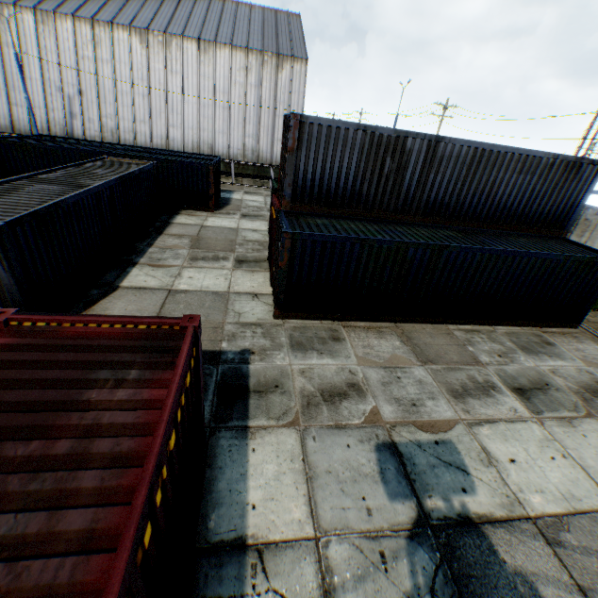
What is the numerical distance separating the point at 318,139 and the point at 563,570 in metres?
11.4

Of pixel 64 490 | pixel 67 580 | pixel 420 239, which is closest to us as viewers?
pixel 67 580

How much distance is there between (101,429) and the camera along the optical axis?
9.41 ft

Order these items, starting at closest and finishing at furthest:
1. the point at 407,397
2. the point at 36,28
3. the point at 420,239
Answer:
the point at 407,397, the point at 420,239, the point at 36,28

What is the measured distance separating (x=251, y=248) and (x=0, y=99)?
29.9m

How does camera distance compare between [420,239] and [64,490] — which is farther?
[420,239]

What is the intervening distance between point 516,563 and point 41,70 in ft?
135

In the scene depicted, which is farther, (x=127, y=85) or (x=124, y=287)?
(x=127, y=85)

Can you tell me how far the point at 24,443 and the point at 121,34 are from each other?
36.4 m

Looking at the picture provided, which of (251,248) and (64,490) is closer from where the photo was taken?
(64,490)

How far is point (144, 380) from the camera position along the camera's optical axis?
3.44 m

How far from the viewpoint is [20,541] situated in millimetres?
2084

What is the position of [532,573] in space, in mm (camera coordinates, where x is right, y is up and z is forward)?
(3675, -4315, 4756)

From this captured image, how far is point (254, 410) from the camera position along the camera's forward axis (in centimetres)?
677

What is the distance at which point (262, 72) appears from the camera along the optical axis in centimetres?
2875

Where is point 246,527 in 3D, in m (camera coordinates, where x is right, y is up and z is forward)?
(-0.83, -3.64, 4.80)

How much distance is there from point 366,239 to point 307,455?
609cm

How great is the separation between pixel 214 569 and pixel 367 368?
5.57 meters

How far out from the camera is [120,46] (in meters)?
26.5

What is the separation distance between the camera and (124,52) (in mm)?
26694

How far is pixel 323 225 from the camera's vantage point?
1011cm

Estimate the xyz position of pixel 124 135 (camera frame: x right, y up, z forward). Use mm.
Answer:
(-16532, 15457, 28491)

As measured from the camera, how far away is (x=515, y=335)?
11136 millimetres
